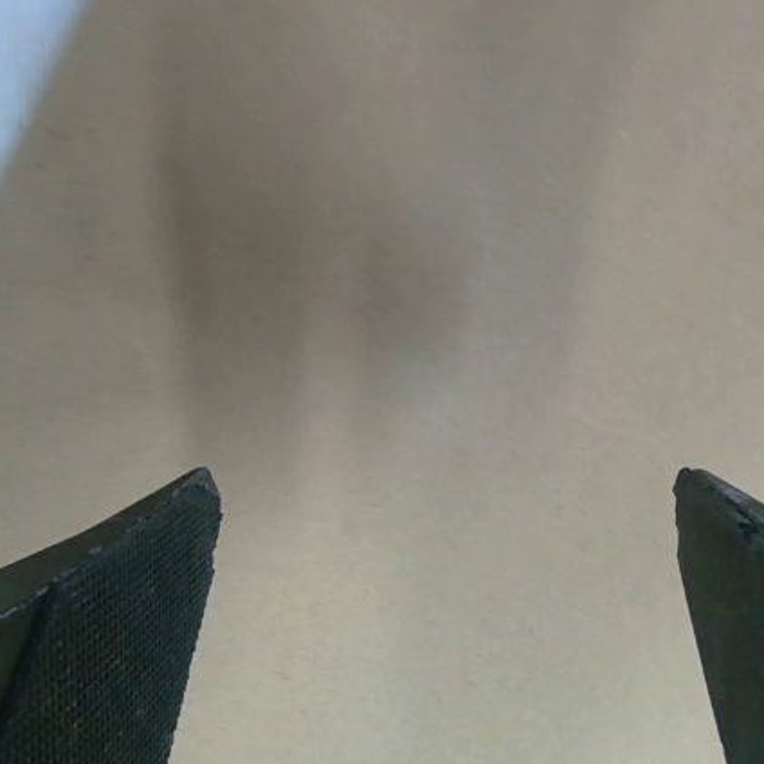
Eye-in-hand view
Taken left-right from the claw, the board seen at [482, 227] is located 0.008m to the right.
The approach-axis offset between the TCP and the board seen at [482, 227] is 0.068m.
